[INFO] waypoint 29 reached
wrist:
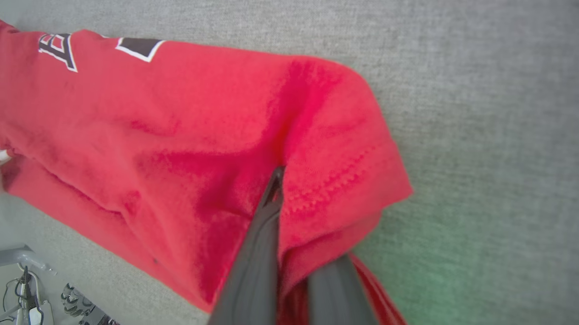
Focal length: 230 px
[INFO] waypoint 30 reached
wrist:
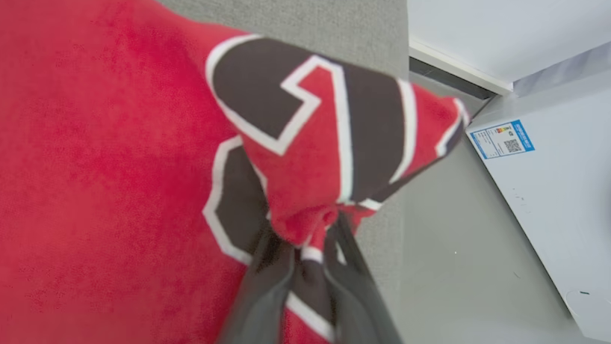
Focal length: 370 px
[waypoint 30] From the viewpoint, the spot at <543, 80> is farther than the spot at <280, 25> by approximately 0.42 m.
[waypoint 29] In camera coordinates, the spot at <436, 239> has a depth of 0.08 m.
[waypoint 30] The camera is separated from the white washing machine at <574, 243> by 0.72 m.
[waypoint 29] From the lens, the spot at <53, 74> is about 0.16 m away.
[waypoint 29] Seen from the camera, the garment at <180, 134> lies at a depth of 0.11 m.
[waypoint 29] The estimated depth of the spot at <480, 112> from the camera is 0.08 m.
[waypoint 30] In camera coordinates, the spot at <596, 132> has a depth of 0.57 m.
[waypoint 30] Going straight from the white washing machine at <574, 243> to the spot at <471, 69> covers 0.41 m.
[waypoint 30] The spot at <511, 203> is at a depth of 0.76 m.
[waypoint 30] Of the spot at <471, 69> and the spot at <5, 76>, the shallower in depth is the spot at <5, 76>.
